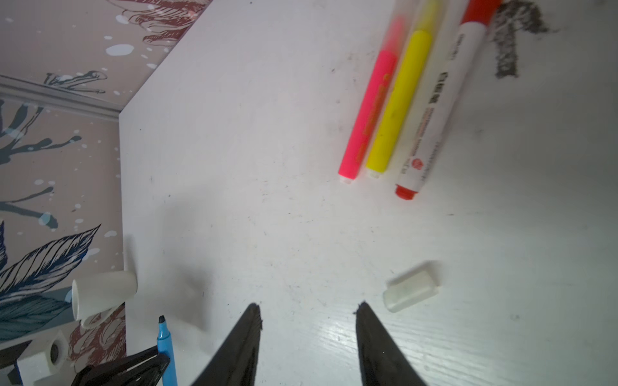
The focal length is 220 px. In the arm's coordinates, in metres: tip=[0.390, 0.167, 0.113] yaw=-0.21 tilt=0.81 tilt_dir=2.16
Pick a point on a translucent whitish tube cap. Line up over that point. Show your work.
Translucent whitish tube cap: at (410, 291)
Going straight down, the gripper lands at: (383, 265)
Gap right in the image ~ 0.022 m
Gap up in the image ~ -0.012 m
Image right, in the arm's axes = (cos(yaw), sin(yaw)) = (cos(-0.21), sin(-0.21)) = (0.978, -0.208)
Image up, in the arm's axes = (-sin(yaw), cos(yaw)) = (0.208, 0.978)
Move = gap right * image right + gap up * image up = 0.022 * (0.978, -0.208) + (-0.012) * (0.208, 0.978) = (0.019, -0.016) m
Target = tip + move = (0.390, 0.167) + (0.019, -0.016) = (0.409, 0.151) m
Length of the move = sqrt(0.019**2 + (-0.016)**2) = 0.025 m
Lined up before the move (within 0.02 m)? 0.025 >= 0.02, so no
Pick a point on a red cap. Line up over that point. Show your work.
Red cap: at (402, 192)
Going straight down, the gripper lands at: (383, 265)
Gap right in the image ~ 0.020 m
Gap up in the image ~ 0.054 m
Image right, in the arm's axes = (cos(yaw), sin(yaw)) = (cos(-0.21), sin(-0.21)) = (0.978, -0.208)
Image up, in the arm's axes = (-sin(yaw), cos(yaw)) = (0.208, 0.978)
Move = gap right * image right + gap up * image up = 0.020 * (0.978, -0.208) + 0.054 * (0.208, 0.978) = (0.031, 0.049) m
Target = tip + move = (0.390, 0.167) + (0.031, 0.049) = (0.421, 0.216) m
Length of the move = sqrt(0.031**2 + 0.049**2) = 0.058 m
Lined up before the move (within 0.02 m)? 0.058 >= 0.02, so no
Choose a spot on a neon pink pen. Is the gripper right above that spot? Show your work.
Neon pink pen: at (400, 24)
Going straight down, the gripper lands at: (383, 265)
Gap right in the image ~ 0.019 m
Gap up in the image ~ 0.174 m
Image right, in the arm's axes = (cos(yaw), sin(yaw)) = (cos(-0.21), sin(-0.21)) = (0.978, -0.208)
Image up, in the arm's axes = (-sin(yaw), cos(yaw)) = (0.208, 0.978)
Move = gap right * image right + gap up * image up = 0.019 * (0.978, -0.208) + 0.174 * (0.208, 0.978) = (0.055, 0.166) m
Target = tip + move = (0.390, 0.167) + (0.055, 0.166) = (0.445, 0.333) m
Length of the move = sqrt(0.055**2 + 0.166**2) = 0.175 m
Lined up (within 0.02 m)? 0.175 >= 0.02, so no
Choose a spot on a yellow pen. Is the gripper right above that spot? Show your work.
Yellow pen: at (421, 39)
Going straight down, the gripper lands at: (383, 265)
Gap right in the image ~ 0.035 m
Gap up in the image ~ 0.152 m
Image right, in the arm's axes = (cos(yaw), sin(yaw)) = (cos(-0.21), sin(-0.21)) = (0.978, -0.208)
Image up, in the arm's axes = (-sin(yaw), cos(yaw)) = (0.208, 0.978)
Move = gap right * image right + gap up * image up = 0.035 * (0.978, -0.208) + 0.152 * (0.208, 0.978) = (0.066, 0.141) m
Target = tip + move = (0.390, 0.167) + (0.066, 0.141) = (0.456, 0.308) m
Length of the move = sqrt(0.066**2 + 0.141**2) = 0.156 m
Lined up (within 0.02 m)? 0.156 >= 0.02, so no
